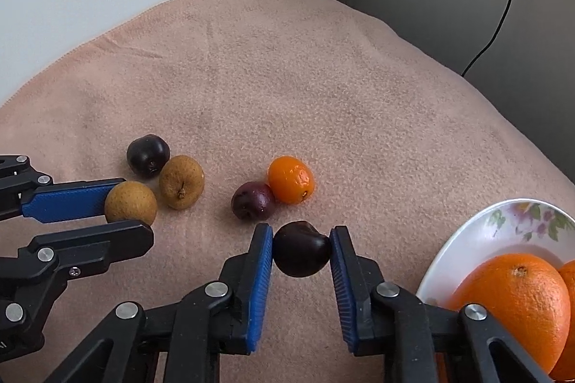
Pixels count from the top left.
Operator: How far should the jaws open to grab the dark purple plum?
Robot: 2.4 cm
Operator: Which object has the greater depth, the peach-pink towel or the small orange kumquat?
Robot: the peach-pink towel
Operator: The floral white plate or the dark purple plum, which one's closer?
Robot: the dark purple plum
